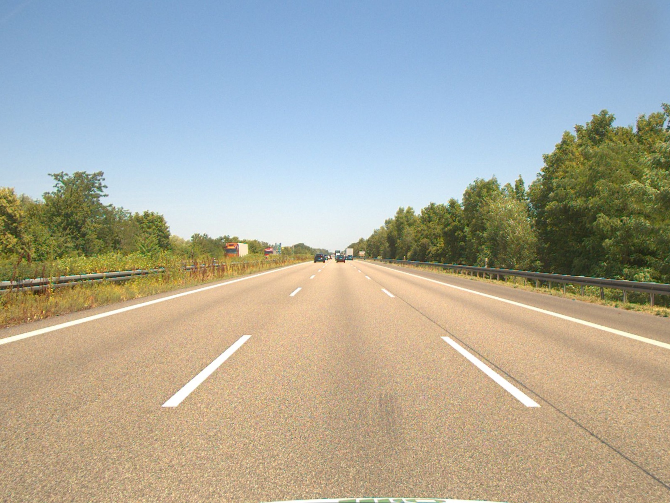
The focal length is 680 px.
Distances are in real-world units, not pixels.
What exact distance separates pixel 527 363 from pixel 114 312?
11.4 meters

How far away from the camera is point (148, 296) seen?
2419 centimetres

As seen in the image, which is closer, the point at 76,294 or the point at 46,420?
the point at 46,420

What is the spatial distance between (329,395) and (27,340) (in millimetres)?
7102

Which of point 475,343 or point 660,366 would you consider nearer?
point 660,366

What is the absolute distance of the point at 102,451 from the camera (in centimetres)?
541

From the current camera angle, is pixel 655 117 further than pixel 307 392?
Yes

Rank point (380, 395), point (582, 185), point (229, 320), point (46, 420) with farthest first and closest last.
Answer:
point (582, 185), point (229, 320), point (380, 395), point (46, 420)

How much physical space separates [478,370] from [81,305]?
1221cm

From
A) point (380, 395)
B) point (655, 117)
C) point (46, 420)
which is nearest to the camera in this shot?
point (46, 420)

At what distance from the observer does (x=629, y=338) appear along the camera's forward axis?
42.6 ft

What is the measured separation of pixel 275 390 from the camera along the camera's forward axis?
7735 mm

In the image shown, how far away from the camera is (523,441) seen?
569 cm

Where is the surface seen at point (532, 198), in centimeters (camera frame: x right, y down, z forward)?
(1558, -400, 5300)

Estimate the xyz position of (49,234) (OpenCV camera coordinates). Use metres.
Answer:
(-33.73, -1.86, 81.04)

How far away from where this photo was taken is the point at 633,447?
5473 mm

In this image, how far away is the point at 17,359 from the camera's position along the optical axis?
32.9 feet

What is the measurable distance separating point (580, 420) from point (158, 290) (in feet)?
69.1

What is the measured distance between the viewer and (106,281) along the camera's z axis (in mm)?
23009

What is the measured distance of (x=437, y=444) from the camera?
18.2ft

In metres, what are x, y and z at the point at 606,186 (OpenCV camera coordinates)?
(12.52, -2.85, 30.76)

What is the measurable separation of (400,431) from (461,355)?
15.9ft

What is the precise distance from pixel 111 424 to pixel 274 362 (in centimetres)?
376
